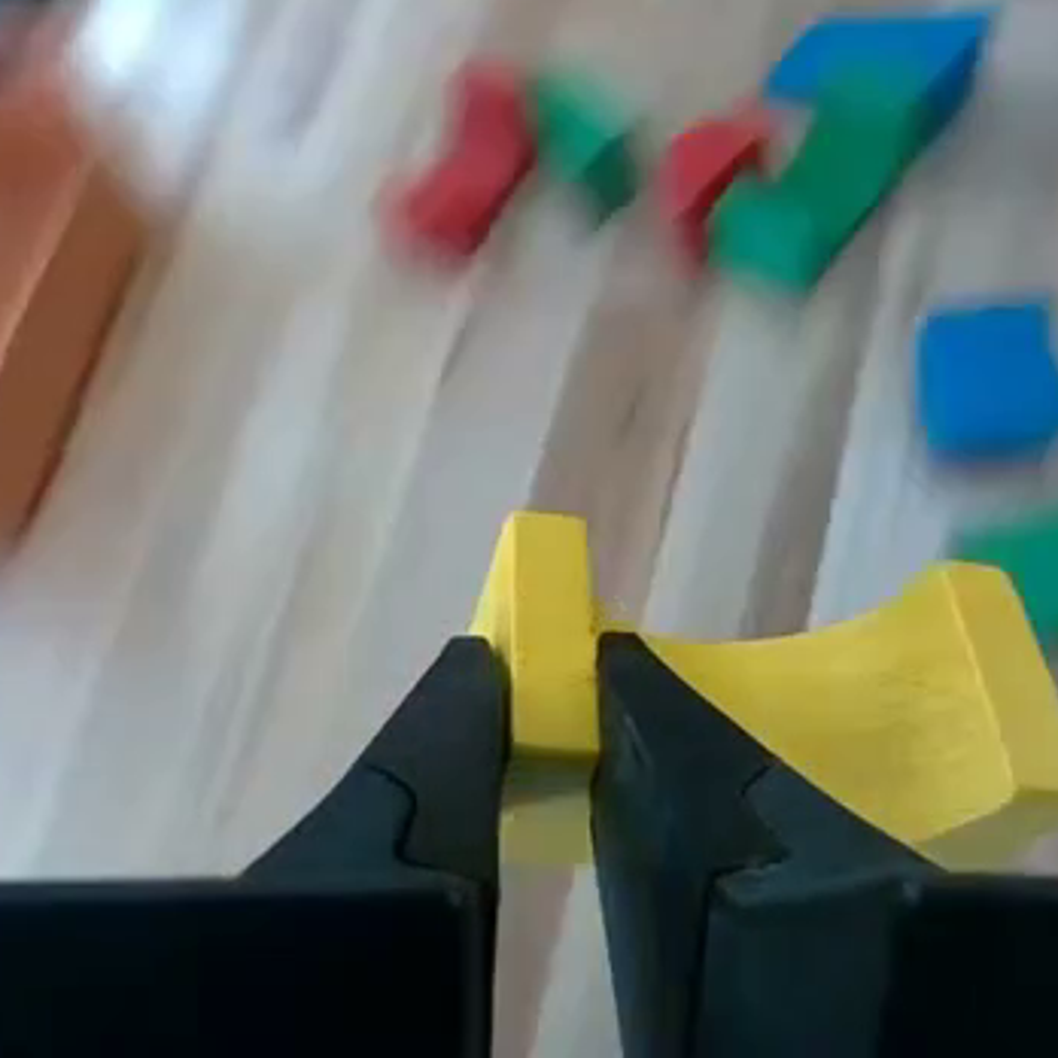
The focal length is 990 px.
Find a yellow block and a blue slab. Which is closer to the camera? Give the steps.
Yellow block: at (904, 706), depth ≈ 11.8 cm
Blue slab: at (992, 387), depth ≈ 25.0 cm
Depths: 11.8 < 25.0
Answer: yellow block
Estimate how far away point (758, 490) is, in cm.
28.3
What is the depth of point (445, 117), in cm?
37.3
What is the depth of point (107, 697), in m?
0.337
